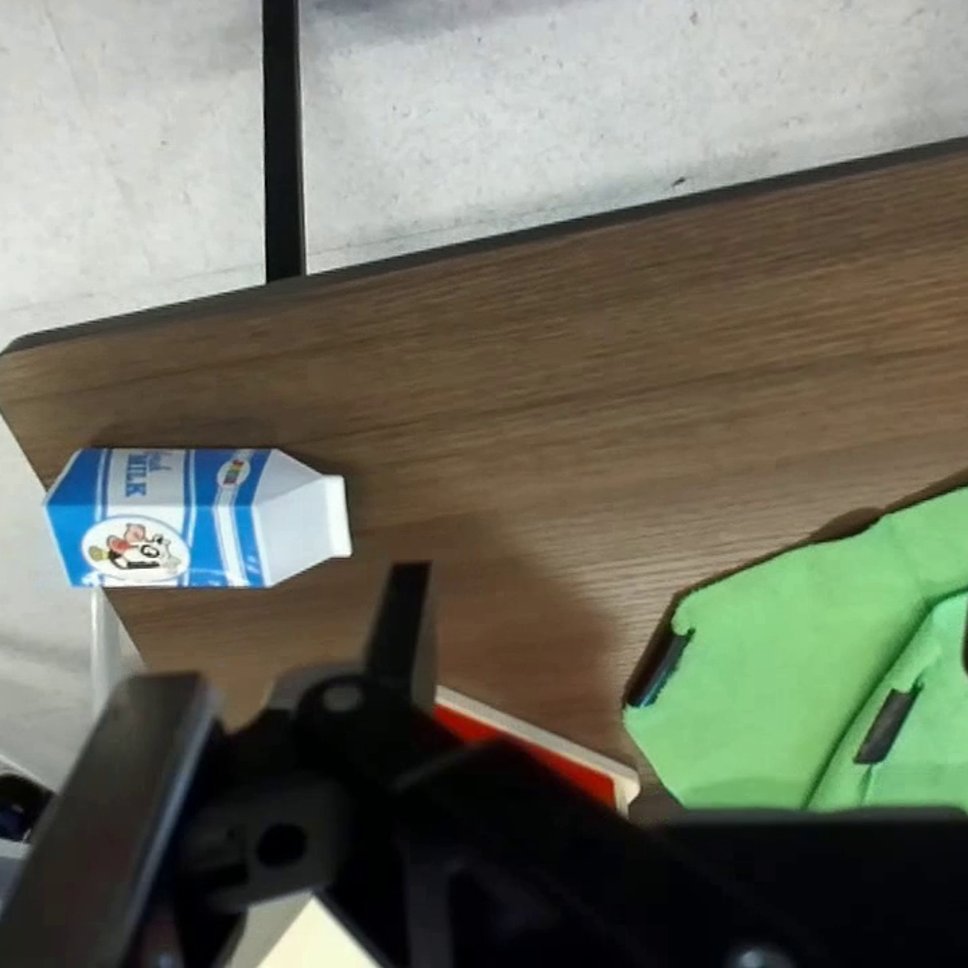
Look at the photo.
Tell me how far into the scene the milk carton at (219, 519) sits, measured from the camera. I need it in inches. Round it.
14 in, roughly.
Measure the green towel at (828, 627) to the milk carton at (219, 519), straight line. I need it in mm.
Roughly 262 mm.
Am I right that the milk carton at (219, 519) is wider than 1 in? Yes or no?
yes
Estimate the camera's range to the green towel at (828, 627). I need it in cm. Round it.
44 cm or so.
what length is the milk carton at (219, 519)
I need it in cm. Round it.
About 11 cm, I think.
